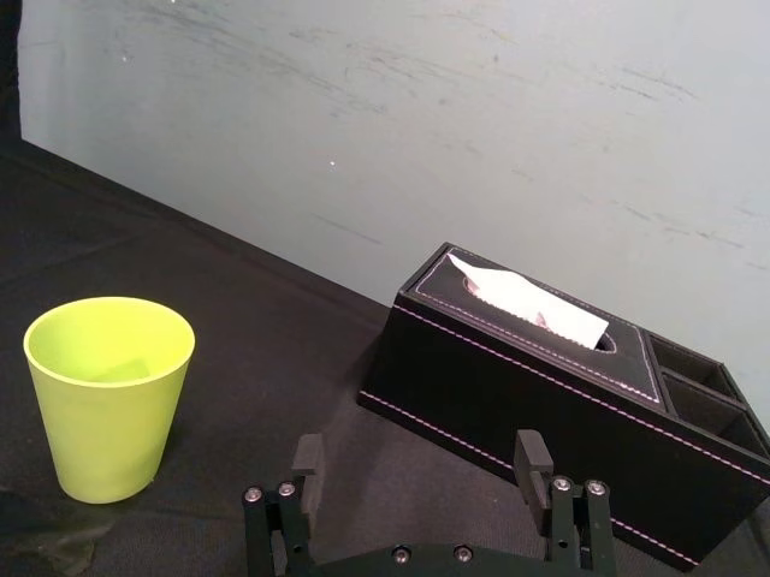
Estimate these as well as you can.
how long is the yellow-green cup
Roughly 9.5 centimetres.
What's the spatial distance between the yellow-green cup at pixel [108, 398] and the tissue box at pixel [529, 386]?
Roughly 22.0 centimetres.
Depth estimate for the yellow-green cup, please.
Roughly 17.9 centimetres.
How far away from the viewer does the tissue box sit?
Roughly 28.6 centimetres.
